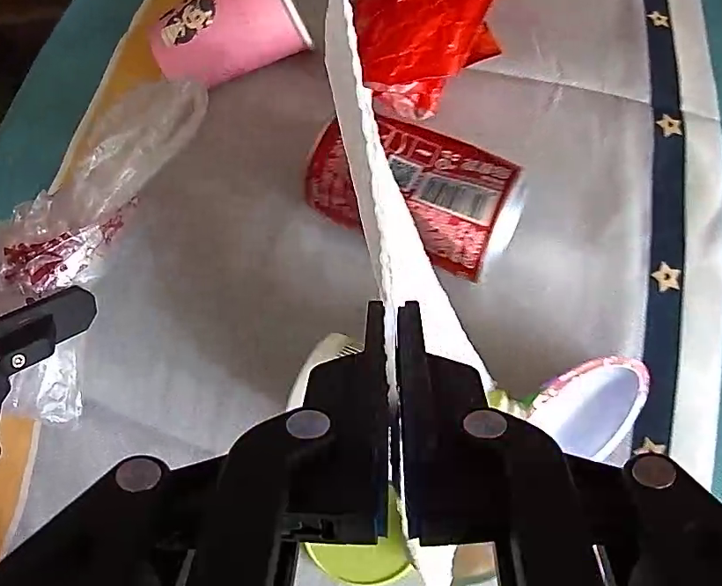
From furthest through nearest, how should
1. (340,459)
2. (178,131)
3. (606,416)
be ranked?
(606,416) > (178,131) > (340,459)

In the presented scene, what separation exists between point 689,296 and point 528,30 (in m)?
0.19

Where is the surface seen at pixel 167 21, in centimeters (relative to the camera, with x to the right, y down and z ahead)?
(-11.6, -15.2, 27.2)

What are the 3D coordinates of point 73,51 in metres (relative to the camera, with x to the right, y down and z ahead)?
(-0.230, -0.177, 0.350)

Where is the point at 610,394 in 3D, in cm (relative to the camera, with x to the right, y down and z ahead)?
(11.1, 5.0, 22.6)

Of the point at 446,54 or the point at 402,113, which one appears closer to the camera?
the point at 446,54

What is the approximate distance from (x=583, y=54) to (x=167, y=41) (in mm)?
250

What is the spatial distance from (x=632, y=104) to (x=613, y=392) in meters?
0.17

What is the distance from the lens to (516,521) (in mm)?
66

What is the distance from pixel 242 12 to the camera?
0.26m

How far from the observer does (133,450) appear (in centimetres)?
26.5

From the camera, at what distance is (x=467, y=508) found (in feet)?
0.25

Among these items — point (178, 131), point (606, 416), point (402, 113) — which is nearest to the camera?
point (178, 131)

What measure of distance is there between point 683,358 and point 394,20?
23.2cm

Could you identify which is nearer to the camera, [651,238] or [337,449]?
[337,449]

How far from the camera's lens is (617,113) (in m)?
0.27

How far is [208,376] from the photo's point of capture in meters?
0.27

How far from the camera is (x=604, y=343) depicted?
0.806 feet

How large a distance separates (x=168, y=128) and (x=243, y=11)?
0.12 meters

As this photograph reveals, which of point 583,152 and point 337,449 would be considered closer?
point 337,449

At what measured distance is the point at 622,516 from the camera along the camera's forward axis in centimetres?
6.9

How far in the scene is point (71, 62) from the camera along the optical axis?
34.7cm

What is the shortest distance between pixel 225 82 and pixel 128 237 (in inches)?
4.56
